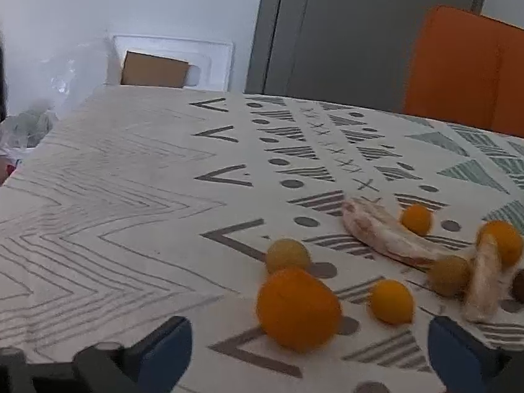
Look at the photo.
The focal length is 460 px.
Q: Edge to edge, how wide is the small orange fruit seen at <298, 310>? Reply in plain English.
A: About 4.2 cm, judging by the image.
